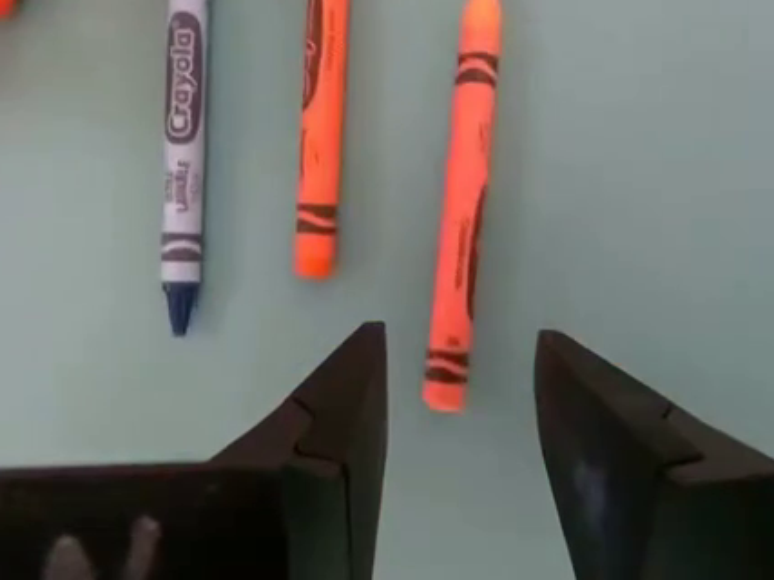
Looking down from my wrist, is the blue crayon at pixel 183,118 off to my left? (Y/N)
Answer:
Y
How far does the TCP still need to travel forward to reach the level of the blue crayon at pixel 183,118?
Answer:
about 38mm
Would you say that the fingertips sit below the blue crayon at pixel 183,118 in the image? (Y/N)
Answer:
Y
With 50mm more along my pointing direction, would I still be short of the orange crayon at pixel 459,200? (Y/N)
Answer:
N
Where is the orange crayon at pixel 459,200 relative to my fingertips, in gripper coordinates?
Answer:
1mm right, 24mm up, 22mm forward
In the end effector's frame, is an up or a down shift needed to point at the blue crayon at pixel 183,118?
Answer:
up
